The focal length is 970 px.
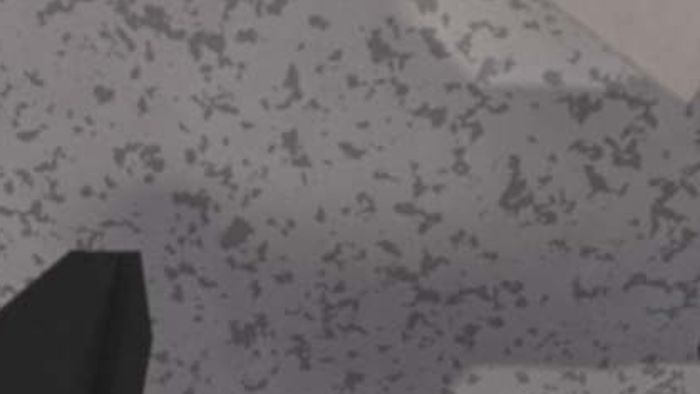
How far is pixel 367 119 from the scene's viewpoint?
0.134m

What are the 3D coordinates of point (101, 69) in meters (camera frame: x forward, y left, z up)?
(0.130, 0.034, 0.017)

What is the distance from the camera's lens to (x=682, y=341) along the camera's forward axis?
5.89 inches

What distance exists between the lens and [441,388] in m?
0.153

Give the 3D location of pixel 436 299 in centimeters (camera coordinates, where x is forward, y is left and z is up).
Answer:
(14.6, -1.3, -1.5)

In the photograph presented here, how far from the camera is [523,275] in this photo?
14.5cm

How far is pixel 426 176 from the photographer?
0.451ft

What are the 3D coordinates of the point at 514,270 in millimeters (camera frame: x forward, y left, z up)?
(144, -24, -11)

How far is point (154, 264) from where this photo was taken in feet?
0.470

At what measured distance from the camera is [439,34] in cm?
12.8

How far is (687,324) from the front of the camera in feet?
0.487

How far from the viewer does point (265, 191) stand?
13.8 cm
